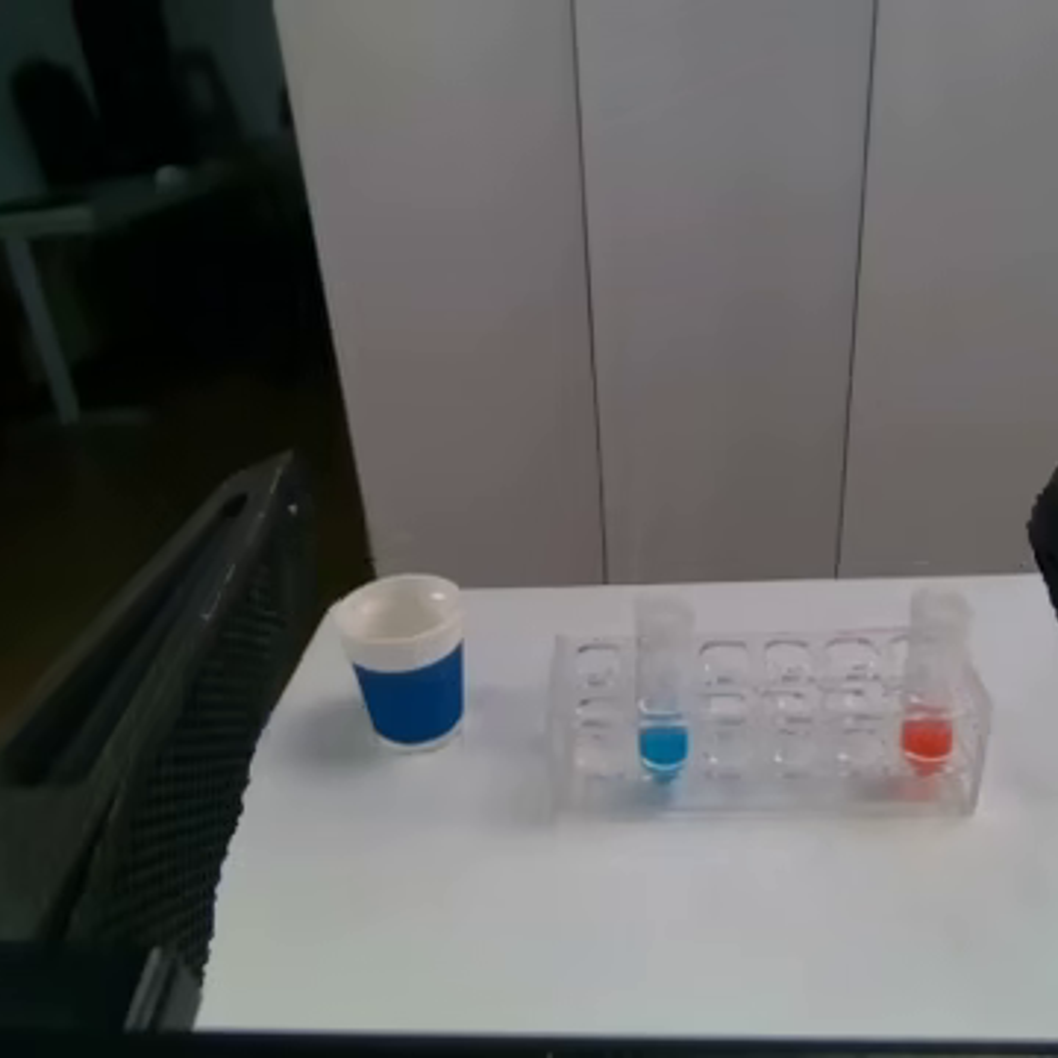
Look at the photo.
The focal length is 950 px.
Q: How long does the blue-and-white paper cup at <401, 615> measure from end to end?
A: 0.107 m
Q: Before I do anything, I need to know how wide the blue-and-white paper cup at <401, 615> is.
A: 0.065 m
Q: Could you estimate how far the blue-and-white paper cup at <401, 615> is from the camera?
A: 0.605 m
